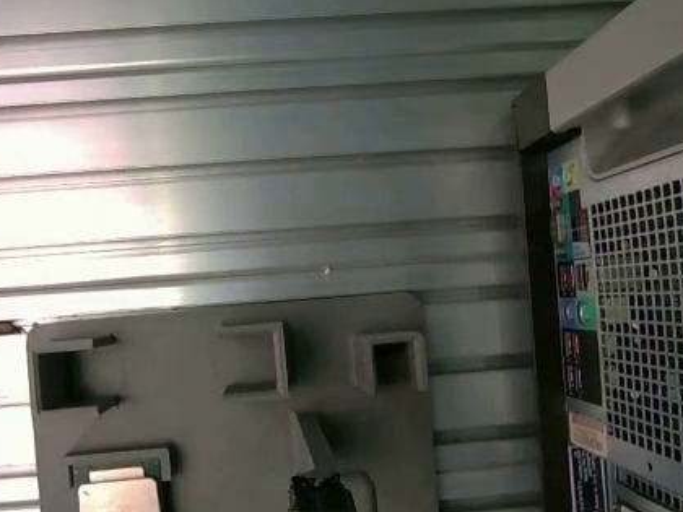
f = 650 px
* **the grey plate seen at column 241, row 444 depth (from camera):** 34.5 centimetres
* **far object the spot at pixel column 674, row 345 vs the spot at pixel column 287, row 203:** The spot at pixel column 287, row 203
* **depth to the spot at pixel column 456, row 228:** 37.3 centimetres
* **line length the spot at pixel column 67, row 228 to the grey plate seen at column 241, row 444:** 15.4 centimetres
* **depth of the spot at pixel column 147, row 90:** 35.8 centimetres
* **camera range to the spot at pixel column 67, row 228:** 34.8 centimetres
